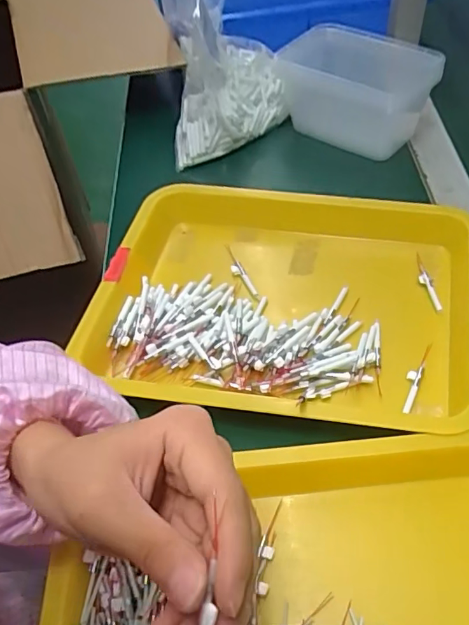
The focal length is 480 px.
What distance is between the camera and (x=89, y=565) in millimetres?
293

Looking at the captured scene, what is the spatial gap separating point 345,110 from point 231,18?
0.26 meters

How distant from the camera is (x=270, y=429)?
0.36 m

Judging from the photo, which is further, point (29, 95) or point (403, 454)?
point (29, 95)

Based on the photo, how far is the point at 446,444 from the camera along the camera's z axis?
311mm

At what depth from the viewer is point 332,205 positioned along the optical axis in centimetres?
52.0

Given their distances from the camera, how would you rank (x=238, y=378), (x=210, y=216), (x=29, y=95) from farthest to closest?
(x=29, y=95) → (x=210, y=216) → (x=238, y=378)

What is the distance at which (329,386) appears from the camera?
1.267 ft

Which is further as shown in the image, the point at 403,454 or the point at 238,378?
the point at 238,378

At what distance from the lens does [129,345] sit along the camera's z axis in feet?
1.44

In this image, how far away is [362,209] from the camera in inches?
20.27

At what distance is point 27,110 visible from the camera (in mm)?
671

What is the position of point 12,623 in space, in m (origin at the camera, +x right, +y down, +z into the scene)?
(-0.148, 0.208, 0.298)

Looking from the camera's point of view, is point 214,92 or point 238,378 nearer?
point 238,378

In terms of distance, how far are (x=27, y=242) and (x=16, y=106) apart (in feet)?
0.49

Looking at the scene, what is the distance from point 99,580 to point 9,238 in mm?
468

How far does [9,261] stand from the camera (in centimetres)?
64.5

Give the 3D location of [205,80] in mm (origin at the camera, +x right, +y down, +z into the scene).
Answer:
(-23, -240, 644)

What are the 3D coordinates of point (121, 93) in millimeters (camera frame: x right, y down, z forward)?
(-132, -253, 733)

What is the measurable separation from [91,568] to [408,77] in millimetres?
625

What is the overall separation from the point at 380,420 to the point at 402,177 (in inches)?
14.71

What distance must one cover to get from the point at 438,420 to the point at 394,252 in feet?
0.71

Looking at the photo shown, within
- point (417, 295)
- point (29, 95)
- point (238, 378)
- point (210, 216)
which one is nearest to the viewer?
point (238, 378)
